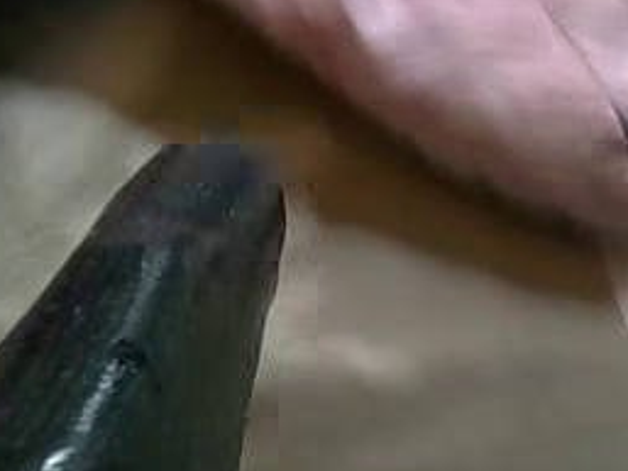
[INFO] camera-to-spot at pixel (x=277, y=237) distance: 10.5 cm.
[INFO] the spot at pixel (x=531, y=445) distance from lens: 19.1 cm.
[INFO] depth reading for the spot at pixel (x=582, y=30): 21.1 cm.
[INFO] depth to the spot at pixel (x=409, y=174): 21.7 cm.
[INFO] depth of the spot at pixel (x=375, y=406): 19.8 cm.
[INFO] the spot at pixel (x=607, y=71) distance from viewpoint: 20.2 cm.
